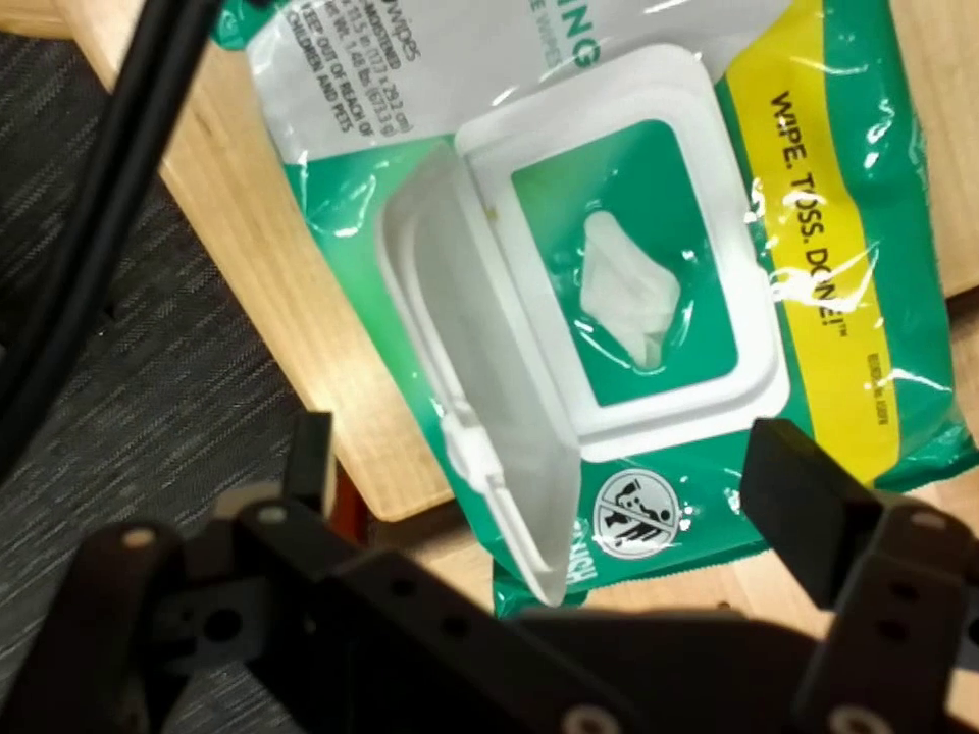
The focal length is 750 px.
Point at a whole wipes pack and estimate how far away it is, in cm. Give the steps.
Position in the image: (607, 179)
Opposite edges: (357, 312), (925, 167)
Span in the image = sqrt((925 - 357)**2 + (312 - 167)**2) = 586 px
Real span ~ 15.3 cm
Distance from the camera = focal length * real span / span in the image = 750 * 15.3 / 586 = 19.6 cm
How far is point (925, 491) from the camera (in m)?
0.283
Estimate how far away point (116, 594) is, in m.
0.095
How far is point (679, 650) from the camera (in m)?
0.090
